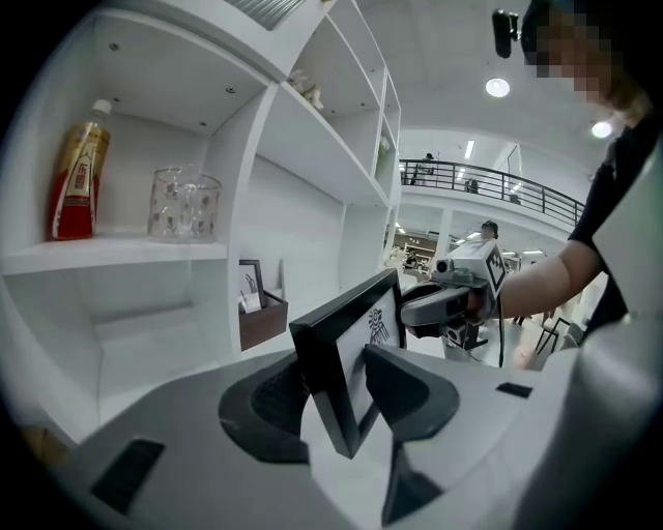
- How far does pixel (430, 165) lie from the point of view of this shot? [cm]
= 343.2
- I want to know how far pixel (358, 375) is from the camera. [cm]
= 10.0
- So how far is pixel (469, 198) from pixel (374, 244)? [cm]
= 397.8
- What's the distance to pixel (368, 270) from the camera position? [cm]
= 81.2
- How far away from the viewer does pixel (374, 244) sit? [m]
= 0.785
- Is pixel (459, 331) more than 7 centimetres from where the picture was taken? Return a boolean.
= True
